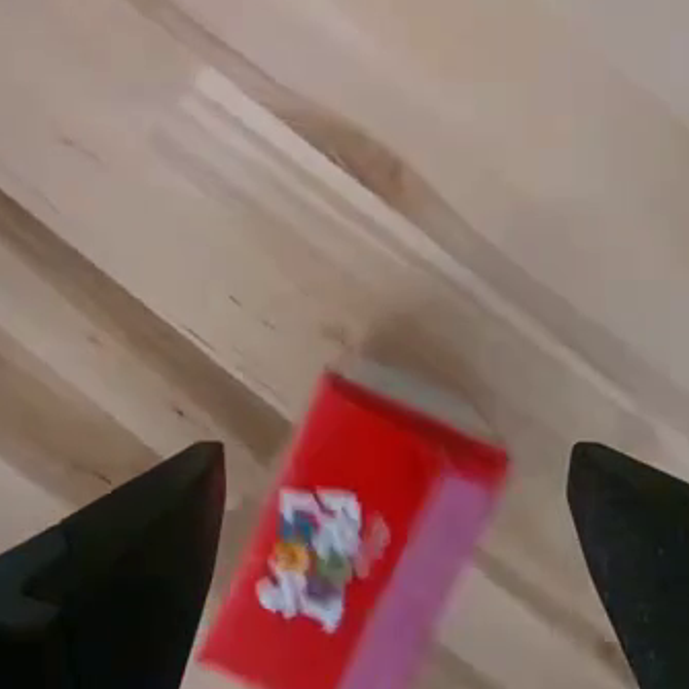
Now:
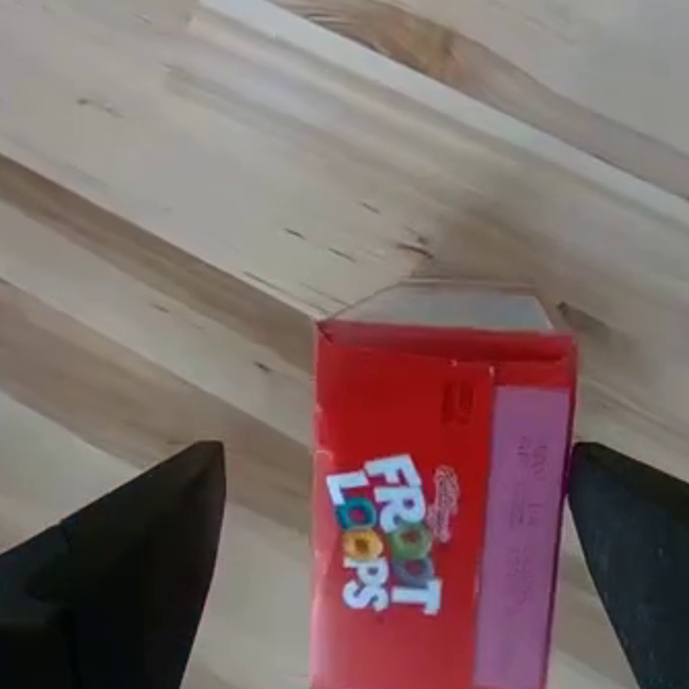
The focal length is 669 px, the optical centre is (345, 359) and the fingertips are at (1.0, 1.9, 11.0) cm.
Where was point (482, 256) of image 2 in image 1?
[393, 354]
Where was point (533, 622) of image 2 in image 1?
[399, 661]
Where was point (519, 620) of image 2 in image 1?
[390, 656]
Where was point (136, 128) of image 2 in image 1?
[111, 177]
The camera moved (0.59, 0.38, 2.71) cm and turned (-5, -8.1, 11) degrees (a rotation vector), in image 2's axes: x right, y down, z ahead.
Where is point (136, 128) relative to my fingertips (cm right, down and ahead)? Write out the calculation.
In image 1: (111, 177)
Lens distortion: small
Without the rotation = (111, 177) rotated by (5, 8.1, -11) degrees = (173, 161)
Shift in x = 173 − 136 = 37 px
Pixels from centre = 173 − 345 = -172 px
Depth = (focal length × move right − pixels from centre × move ahead) / shift = (669 × 0.59 − (-172) × 2.71) / 37 = (394.71 − (-466.12)) / 37 = 860.83 / 37 = 23.3 cm
Right of the camera = (x − centre x) × depth / focal length = (136 − 345) × 23.3 / 669 = -7.3 cm
Down from the camera = (y − centre y) × depth / focal length = (128 − 359) × 23.3 / 669 = -8.0 cm
Offset = (right, down, depth) − fingertips = (-7.3, -8.0, 23.3) − (1.0, 1.9, 11.0) = (-8.3, -9.9, 12.3) cm
Between the fingers? no
